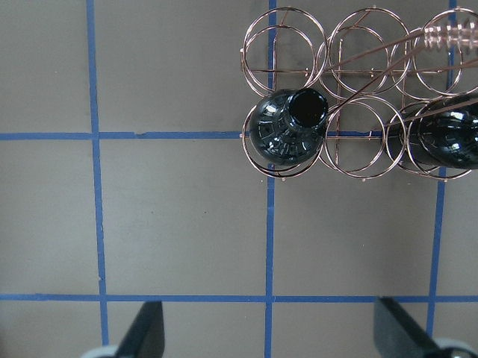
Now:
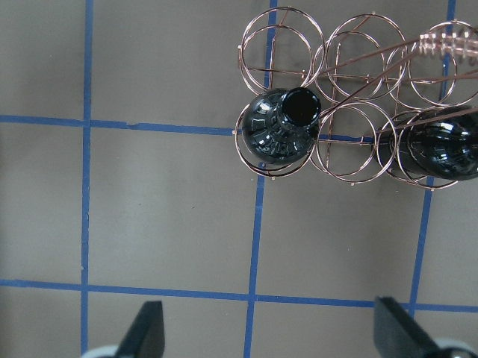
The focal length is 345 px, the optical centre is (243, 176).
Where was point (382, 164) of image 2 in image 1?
[393, 157]
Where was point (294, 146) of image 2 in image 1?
[303, 146]
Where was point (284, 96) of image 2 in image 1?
[290, 98]
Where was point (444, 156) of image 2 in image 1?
[456, 146]
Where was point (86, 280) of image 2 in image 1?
[104, 291]
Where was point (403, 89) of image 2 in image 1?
[409, 80]
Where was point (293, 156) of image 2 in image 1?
[302, 156]
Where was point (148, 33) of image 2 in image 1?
[150, 42]
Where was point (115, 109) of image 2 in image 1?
[122, 119]
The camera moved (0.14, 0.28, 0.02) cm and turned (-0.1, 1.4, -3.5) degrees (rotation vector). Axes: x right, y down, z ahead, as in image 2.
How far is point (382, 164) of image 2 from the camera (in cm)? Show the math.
Match in image 1: (393, 157)
Lens distortion: small
Corrected for the turn = (393, 157) rotated by (0.1, -1.4, 3.5) degrees = (384, 165)
Disparity in x = 384 − 382 = 2 px, too small to triangulate
Estimated depth ≈ 42.9 cm
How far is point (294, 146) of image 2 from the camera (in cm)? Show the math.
Match in image 1: (303, 146)
Lens distortion: small
Corrected for the turn = (303, 146) rotated by (0.1, -1.4, 3.5) degrees = (296, 149)
Disparity in y = 149 − 146 = 3 px, too small to triangulate
Estimated depth ≈ 30.7 cm
